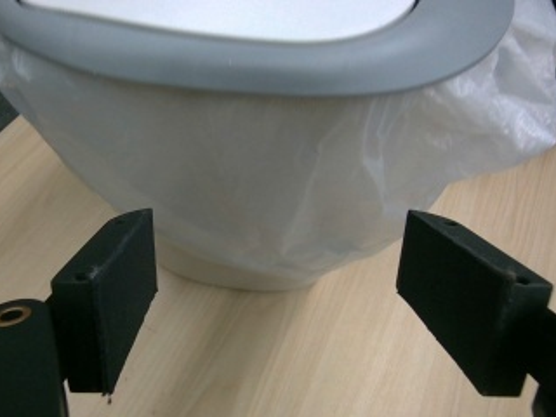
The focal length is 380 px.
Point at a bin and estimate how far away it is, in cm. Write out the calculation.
Pixel: (242, 174)
Edges: (51, 145), (553, 145)
Size in the image = 553 - 51 = 502 px
Real size ≈ 20.0 cm
Distance = focal length * real size / size in the image = 380 * 20.0 / 502 = 15.1 cm
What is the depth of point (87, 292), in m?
0.067
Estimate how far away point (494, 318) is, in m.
0.071
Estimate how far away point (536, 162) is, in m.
0.404
